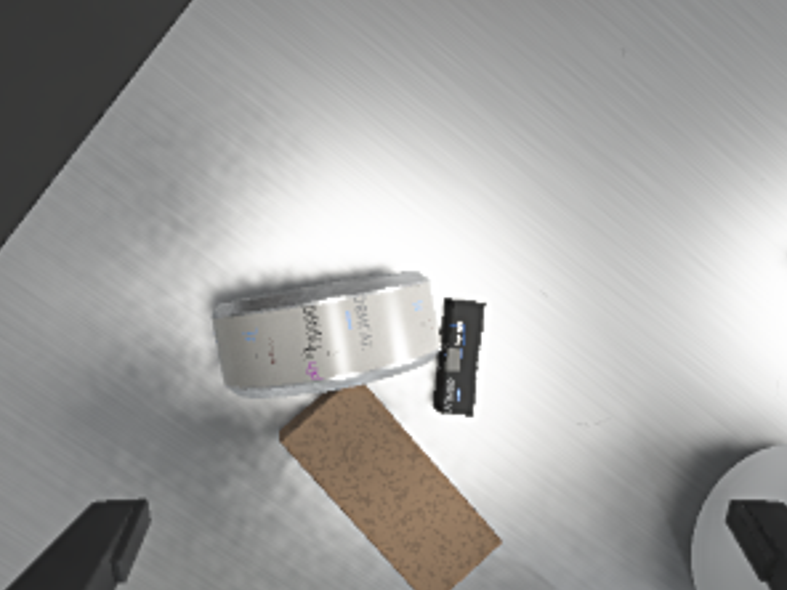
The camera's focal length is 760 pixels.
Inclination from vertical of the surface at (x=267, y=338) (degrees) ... 57 degrees
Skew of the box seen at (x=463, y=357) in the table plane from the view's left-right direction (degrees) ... 84 degrees
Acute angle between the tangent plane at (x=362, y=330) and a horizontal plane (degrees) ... 13 degrees
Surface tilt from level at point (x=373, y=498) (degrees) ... 0 degrees
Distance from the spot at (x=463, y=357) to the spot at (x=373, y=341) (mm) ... 80 mm
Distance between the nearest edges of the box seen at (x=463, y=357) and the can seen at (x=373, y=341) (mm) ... 14 mm
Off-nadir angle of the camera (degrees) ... 8 degrees
